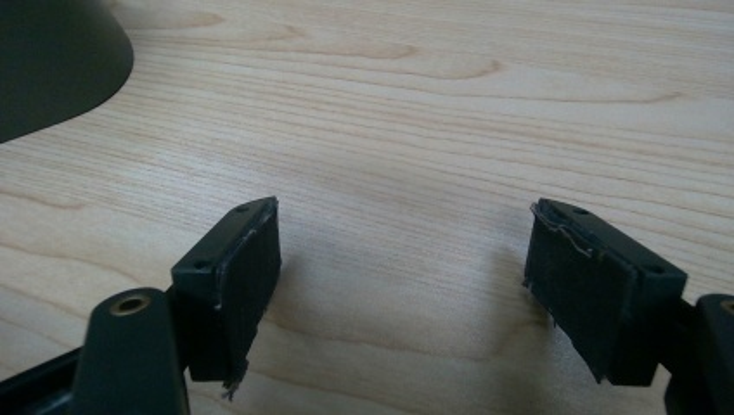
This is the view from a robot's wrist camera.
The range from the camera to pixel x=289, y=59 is 15 cm.
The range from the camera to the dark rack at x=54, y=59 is 12 cm.
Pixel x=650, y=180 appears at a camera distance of 12 cm.
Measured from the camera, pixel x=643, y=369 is 6 cm away.
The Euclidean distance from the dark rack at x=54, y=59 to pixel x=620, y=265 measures 16 cm.
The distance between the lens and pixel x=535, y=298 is 10 cm.
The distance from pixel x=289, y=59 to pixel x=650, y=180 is 13 cm.
